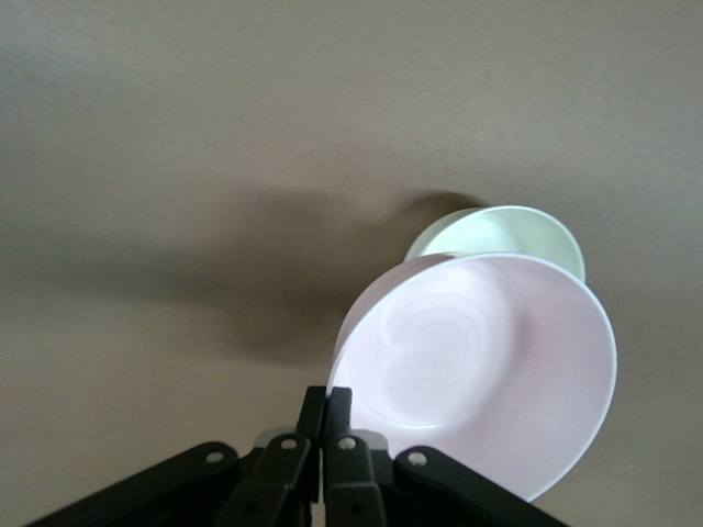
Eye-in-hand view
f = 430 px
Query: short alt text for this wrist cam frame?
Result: Gripper at two pale bowls
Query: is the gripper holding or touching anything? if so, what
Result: the rim of the pale pink bowl
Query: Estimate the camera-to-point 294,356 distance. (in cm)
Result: 28.8
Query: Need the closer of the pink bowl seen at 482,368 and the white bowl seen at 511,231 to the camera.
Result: pink bowl
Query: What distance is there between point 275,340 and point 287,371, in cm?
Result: 2.5
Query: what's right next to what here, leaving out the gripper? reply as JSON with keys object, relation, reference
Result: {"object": "pale pink bowl", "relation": "next to", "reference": "pale green bowl"}
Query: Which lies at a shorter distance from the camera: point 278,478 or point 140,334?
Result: point 278,478
